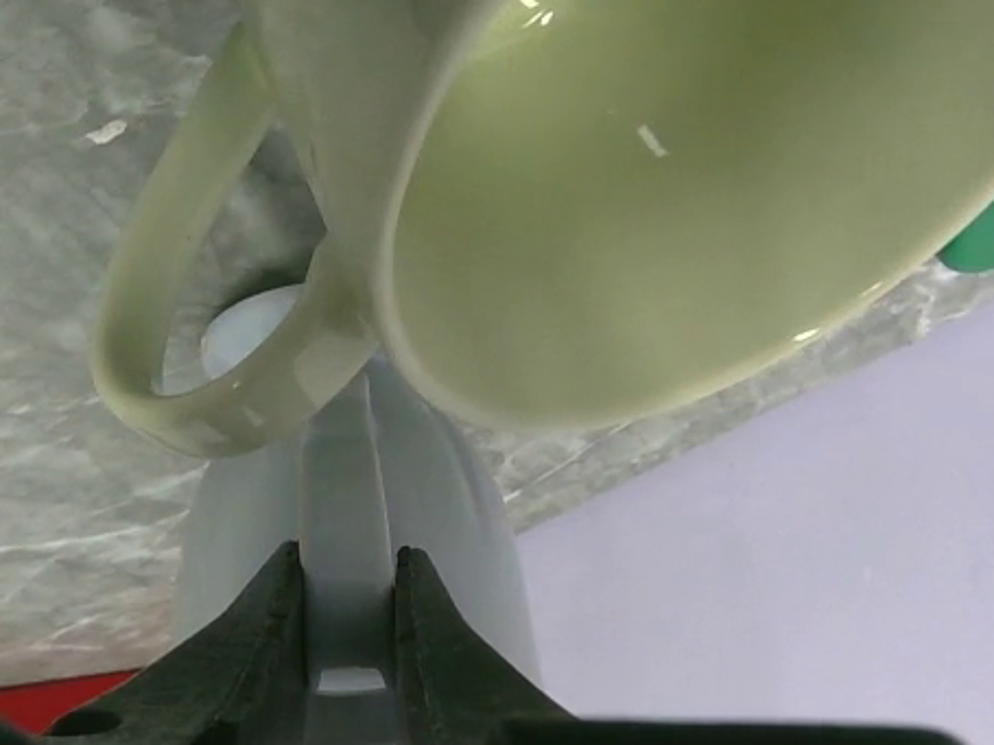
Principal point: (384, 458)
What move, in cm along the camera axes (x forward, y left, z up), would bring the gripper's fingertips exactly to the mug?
(-1.5, -4.1, 6.4)
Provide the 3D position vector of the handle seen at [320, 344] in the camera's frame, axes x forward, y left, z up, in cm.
(10.8, 0.8, 1.4)
